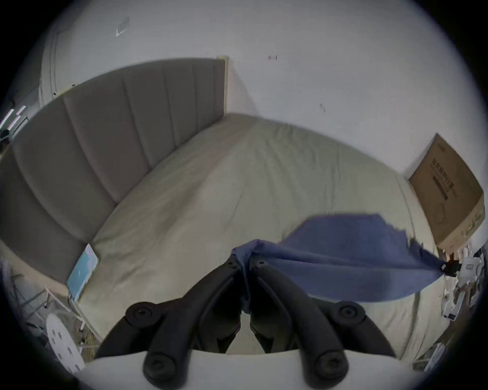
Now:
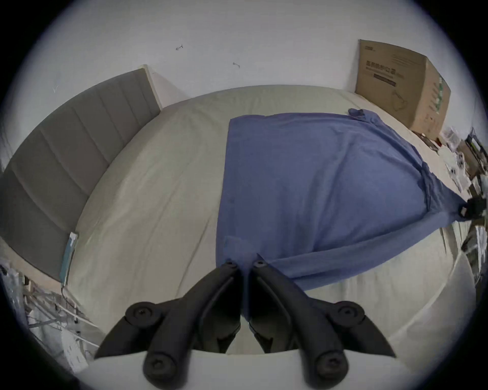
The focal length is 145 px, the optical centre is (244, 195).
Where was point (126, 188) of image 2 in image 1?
[174, 250]
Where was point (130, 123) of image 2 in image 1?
[188, 122]
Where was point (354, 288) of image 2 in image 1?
out of view
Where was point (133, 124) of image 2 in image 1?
[191, 124]
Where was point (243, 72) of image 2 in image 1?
[326, 118]
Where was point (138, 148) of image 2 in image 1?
[192, 173]
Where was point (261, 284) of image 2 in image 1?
on the gripper
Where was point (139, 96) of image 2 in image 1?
[209, 91]
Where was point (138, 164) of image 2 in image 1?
[193, 213]
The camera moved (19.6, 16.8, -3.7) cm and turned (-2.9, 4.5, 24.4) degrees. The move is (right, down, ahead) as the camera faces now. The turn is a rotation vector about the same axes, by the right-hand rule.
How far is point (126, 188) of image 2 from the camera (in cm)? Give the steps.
Same point in image 1: (174, 250)
Lens distortion: too large to triangulate
Depth: about 29.1 cm
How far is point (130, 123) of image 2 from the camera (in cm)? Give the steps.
Same point in image 1: (188, 122)
Lens distortion: too large to triangulate
Depth: about 51.7 cm
